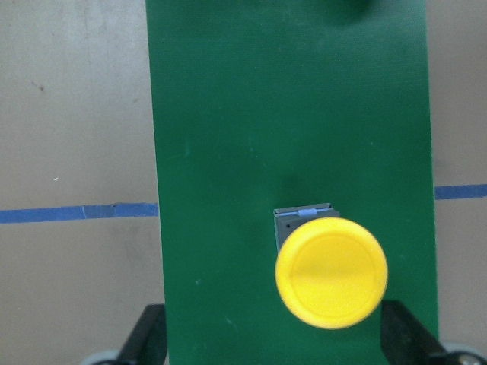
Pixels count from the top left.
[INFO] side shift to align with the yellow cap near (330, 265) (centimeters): right: 2.0
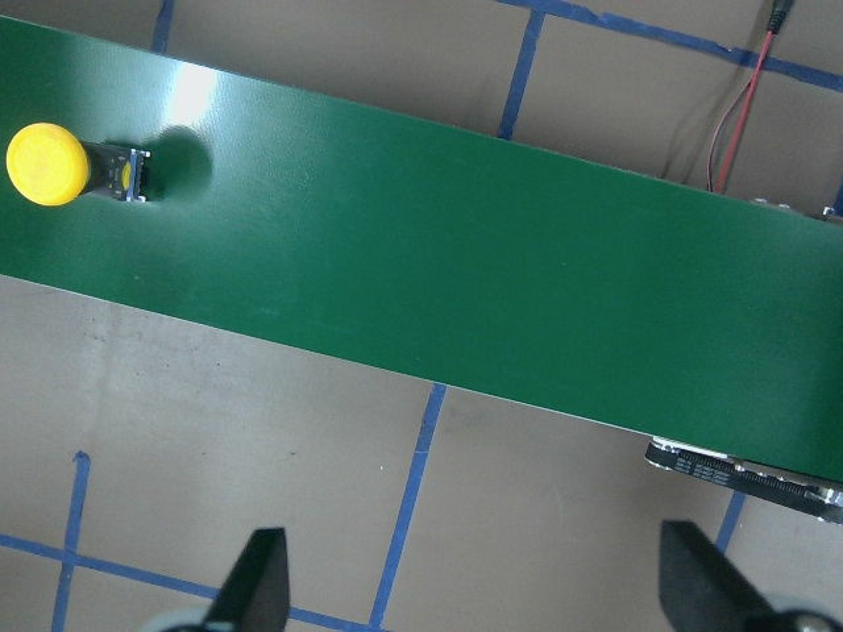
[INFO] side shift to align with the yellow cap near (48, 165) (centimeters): left: 19.3
